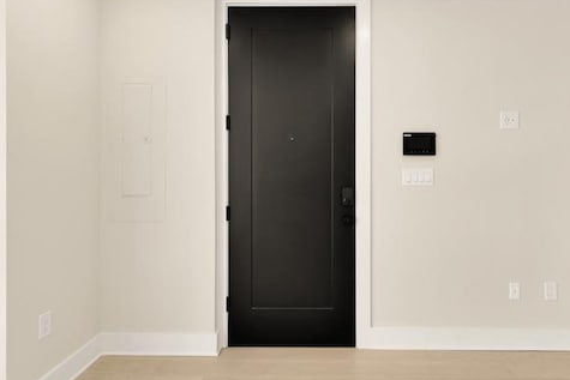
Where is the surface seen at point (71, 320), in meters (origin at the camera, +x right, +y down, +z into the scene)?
(-1.32, 0.81, 2.96)

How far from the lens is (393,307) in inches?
134

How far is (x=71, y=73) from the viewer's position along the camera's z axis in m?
2.94

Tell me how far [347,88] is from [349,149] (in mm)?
448

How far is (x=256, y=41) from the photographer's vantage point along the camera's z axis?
3.45 m

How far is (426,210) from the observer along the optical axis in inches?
133

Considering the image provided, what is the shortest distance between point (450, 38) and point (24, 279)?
3110mm

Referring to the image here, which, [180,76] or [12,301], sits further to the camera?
[180,76]

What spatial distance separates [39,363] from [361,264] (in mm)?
2090

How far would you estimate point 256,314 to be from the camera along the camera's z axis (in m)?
3.46

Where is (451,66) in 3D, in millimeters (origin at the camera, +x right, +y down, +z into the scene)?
(1210, -895, 3376)

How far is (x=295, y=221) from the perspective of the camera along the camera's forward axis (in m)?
3.45

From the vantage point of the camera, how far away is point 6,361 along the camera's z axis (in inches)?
90.4

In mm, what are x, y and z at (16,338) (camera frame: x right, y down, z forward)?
(-1331, 737, 2377)

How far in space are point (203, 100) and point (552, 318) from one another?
2.95 metres

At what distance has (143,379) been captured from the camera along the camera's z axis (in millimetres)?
2931

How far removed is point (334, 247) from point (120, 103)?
1.84m

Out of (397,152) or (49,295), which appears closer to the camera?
(49,295)

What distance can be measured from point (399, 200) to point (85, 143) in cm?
218

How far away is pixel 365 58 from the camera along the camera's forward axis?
3.39 m
